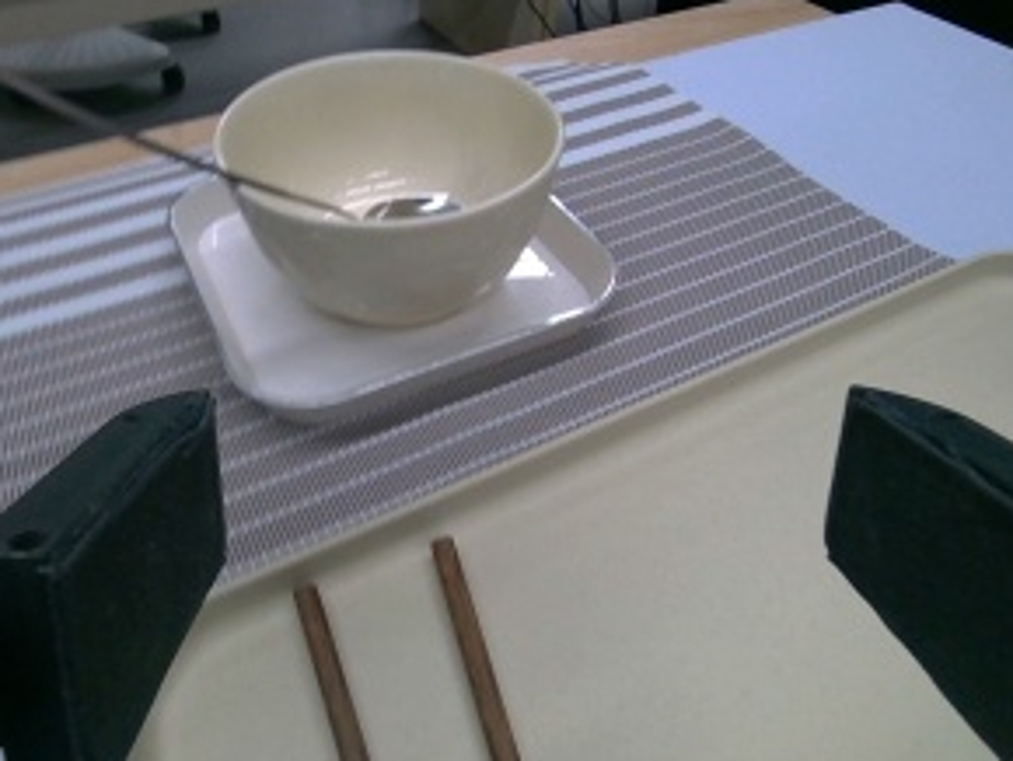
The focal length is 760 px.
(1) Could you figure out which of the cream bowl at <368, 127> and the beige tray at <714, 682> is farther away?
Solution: Probably the cream bowl.
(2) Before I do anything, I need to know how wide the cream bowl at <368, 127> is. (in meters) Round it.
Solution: 0.10 meters
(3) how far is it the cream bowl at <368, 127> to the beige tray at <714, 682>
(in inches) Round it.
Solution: Straight line: 9 inches.
